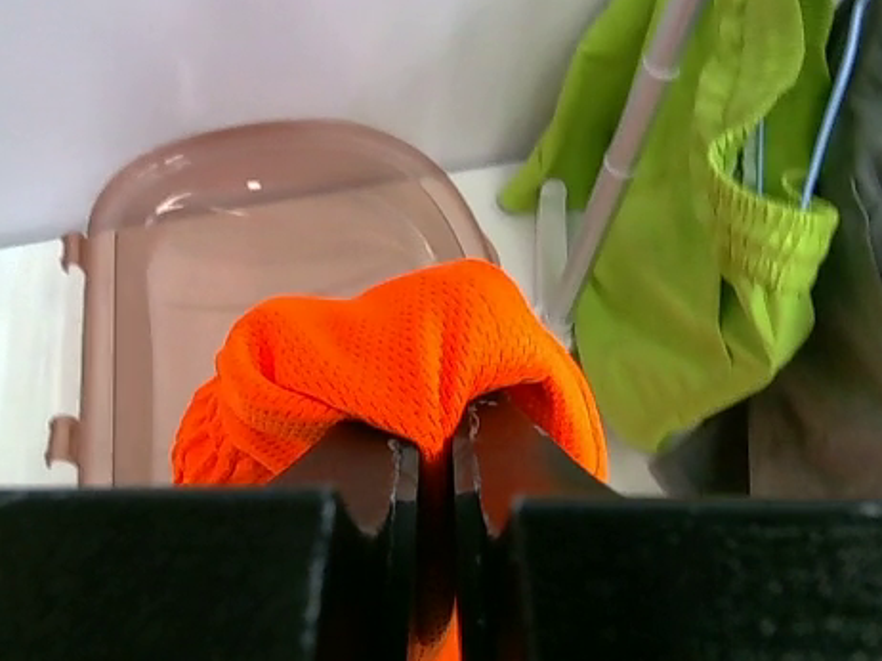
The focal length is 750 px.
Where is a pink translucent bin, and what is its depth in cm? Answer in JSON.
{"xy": [216, 218], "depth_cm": 78.9}
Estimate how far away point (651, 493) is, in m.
0.034
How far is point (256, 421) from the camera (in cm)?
10.7
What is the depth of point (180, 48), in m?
0.663
